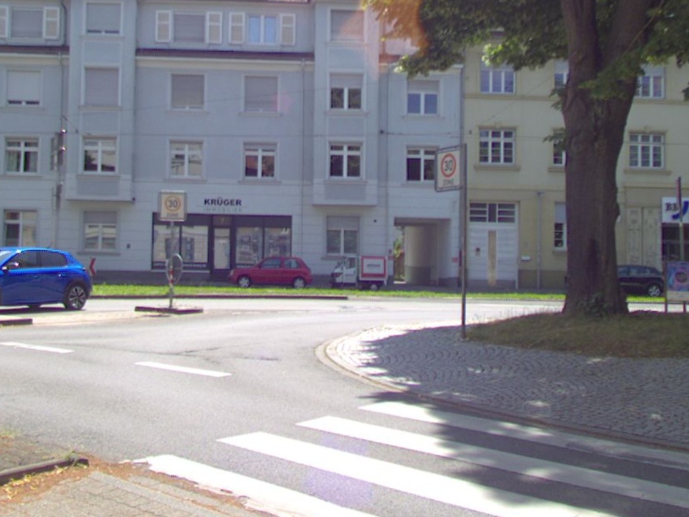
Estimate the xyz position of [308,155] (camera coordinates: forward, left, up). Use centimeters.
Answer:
(4050, 178, 483)

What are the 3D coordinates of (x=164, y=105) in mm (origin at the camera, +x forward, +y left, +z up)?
(39685, 8642, 7127)

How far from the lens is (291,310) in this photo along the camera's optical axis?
20.6 meters

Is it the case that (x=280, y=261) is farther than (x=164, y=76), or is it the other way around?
(x=164, y=76)

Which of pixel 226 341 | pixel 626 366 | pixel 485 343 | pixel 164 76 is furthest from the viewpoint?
pixel 164 76

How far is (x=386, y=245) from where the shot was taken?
1611 inches

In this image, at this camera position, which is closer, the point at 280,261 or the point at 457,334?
the point at 457,334

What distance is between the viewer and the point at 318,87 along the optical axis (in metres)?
39.7

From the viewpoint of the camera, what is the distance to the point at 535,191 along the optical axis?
41.8 metres

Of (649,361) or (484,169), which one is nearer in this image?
(649,361)

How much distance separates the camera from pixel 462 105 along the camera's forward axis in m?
41.4

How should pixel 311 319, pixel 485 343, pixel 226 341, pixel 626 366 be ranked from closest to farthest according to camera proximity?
pixel 626 366, pixel 485 343, pixel 226 341, pixel 311 319

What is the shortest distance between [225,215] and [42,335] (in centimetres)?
2751

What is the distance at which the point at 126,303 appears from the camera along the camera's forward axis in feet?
70.9

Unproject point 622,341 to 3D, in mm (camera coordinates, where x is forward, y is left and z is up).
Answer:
(11626, -3626, -1048)

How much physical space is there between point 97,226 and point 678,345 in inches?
1291

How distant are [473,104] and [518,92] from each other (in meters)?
2.24

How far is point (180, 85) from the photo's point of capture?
39.9m

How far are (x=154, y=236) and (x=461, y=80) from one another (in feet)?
54.3

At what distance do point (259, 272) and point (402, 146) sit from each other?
10.1 meters

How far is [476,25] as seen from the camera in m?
15.5

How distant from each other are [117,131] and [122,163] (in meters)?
1.47

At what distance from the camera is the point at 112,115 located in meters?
38.5
